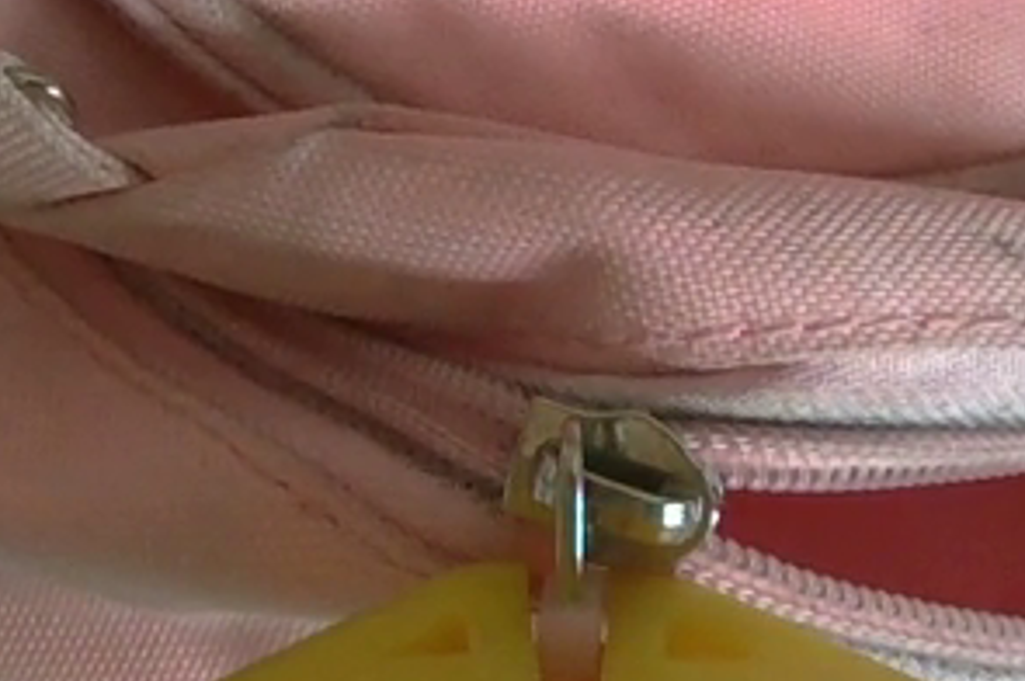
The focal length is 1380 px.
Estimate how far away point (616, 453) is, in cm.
9.3
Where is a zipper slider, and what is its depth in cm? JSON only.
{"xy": [620, 491], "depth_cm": 8.9}
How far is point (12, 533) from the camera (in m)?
0.109
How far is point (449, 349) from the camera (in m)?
0.104
